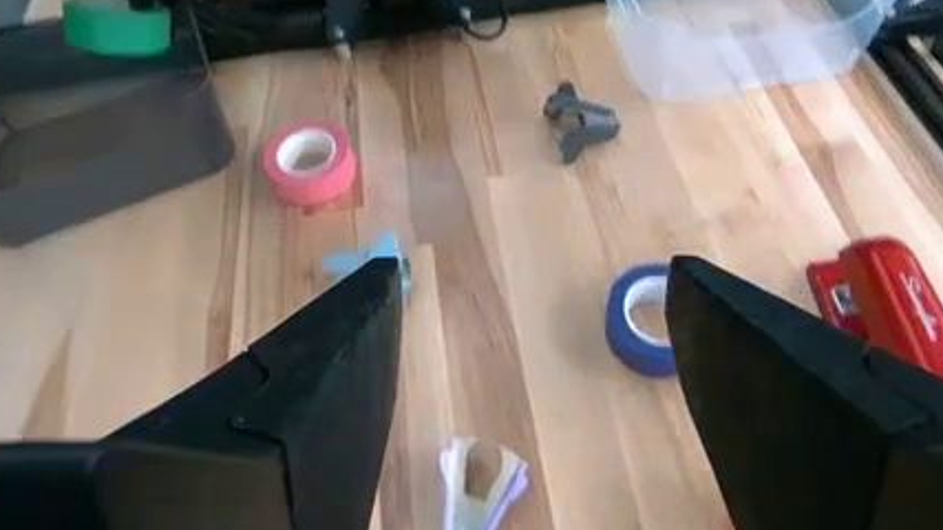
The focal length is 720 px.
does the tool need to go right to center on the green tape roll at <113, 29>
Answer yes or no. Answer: no
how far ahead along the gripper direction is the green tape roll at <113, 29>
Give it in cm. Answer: 34.3 centimeters
